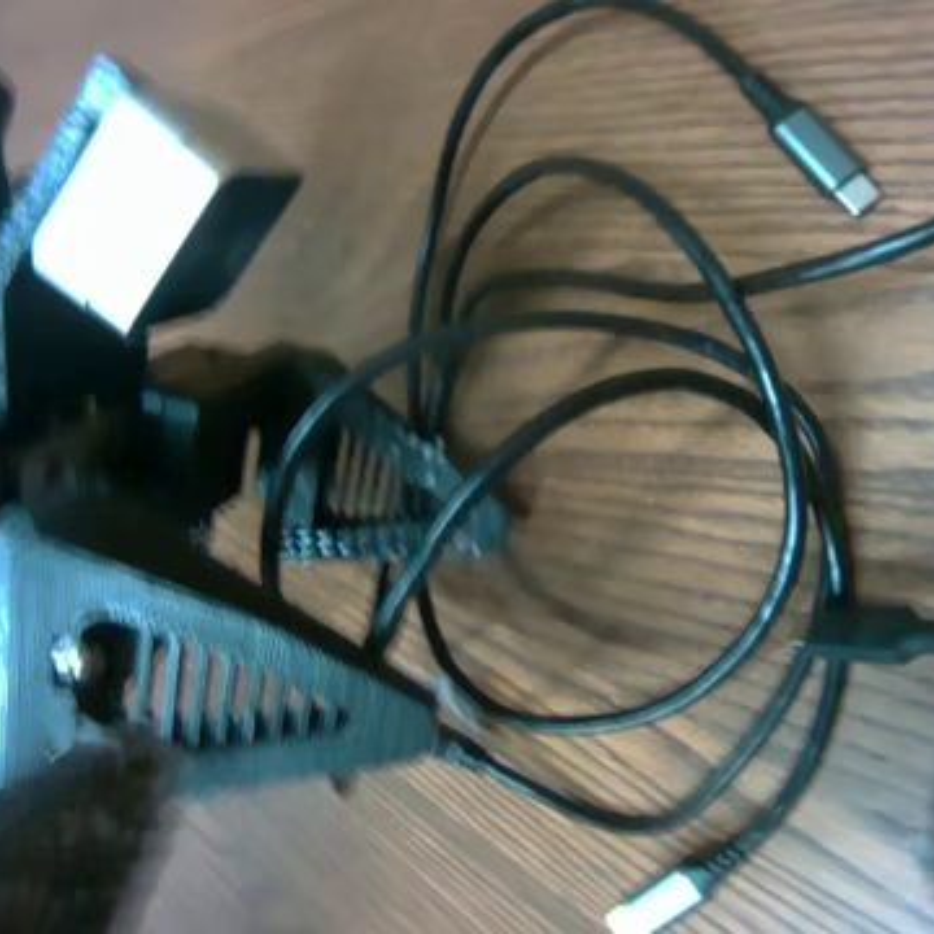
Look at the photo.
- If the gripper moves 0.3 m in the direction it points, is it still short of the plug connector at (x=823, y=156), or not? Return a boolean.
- False
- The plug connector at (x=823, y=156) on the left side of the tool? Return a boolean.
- False
